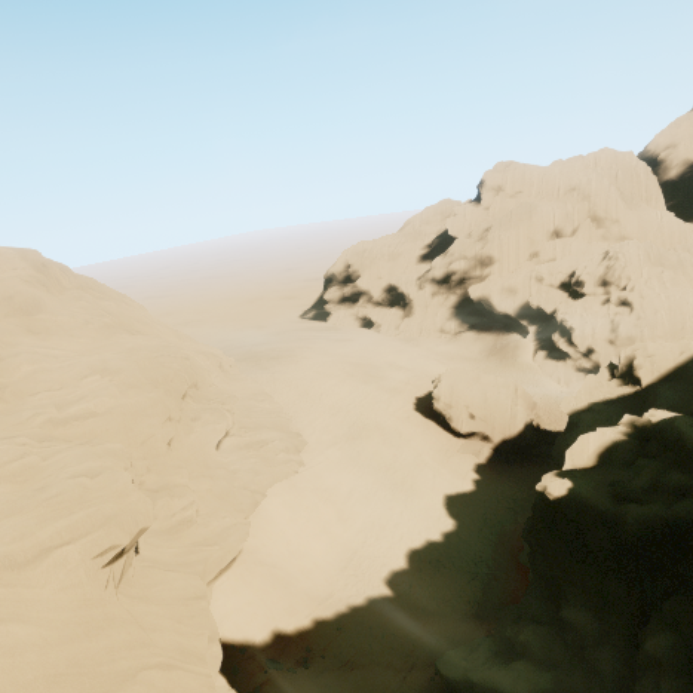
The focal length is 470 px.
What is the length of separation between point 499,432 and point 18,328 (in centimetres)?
3762

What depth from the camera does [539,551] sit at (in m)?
20.7

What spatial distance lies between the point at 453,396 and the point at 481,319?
36685mm

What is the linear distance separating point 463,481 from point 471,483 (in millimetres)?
573

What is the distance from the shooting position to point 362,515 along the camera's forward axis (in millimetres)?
33993

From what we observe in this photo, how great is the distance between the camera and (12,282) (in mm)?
26721

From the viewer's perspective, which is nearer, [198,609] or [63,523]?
[63,523]

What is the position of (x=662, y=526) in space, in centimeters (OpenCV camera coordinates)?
(1096, 632, 1774)

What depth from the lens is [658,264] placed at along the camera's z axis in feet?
214

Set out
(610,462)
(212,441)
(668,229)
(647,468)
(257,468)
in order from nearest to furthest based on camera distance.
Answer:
1. (647,468)
2. (610,462)
3. (212,441)
4. (257,468)
5. (668,229)

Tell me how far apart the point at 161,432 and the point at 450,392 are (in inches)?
1142

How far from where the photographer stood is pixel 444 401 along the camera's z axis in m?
46.1

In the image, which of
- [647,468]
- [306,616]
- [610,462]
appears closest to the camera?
[647,468]

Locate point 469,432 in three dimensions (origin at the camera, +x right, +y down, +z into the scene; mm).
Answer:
(10938, 7874, 44269)

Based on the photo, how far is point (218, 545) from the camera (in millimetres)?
23009

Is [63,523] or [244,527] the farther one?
[244,527]

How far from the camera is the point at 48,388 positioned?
21.7 m

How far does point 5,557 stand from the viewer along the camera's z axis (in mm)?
11846

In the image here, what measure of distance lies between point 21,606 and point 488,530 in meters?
29.1

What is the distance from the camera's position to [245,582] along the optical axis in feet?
78.1

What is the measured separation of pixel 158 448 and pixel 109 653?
13155 mm

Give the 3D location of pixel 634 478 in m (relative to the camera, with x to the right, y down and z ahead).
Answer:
(11.29, 5.27, 19.99)
